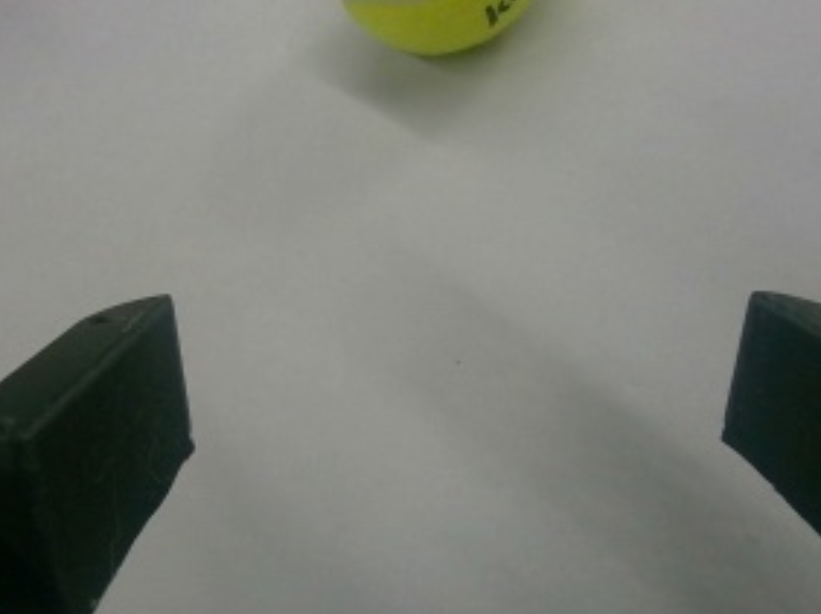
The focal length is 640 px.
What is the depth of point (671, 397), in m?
0.138
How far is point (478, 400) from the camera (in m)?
0.149
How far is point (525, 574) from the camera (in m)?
0.131
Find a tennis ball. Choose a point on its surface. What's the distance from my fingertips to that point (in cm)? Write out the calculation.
Where the fingertips would meet: at (462, 374), depth ≈ 11.2 cm
Tennis ball: at (429, 21), depth ≈ 16.6 cm
Ahead = object depth − fingertip depth = 16.6 − 11.2 = 5.4 cm
Right of the fingertips ≈ -0.4 cm
Down from the fingertips ≈ -9.0 cm
Distance = √(ahead² + right² + down²) = √(5.4² + (-0.4)² + (-9.0)²) = 10.5 cm
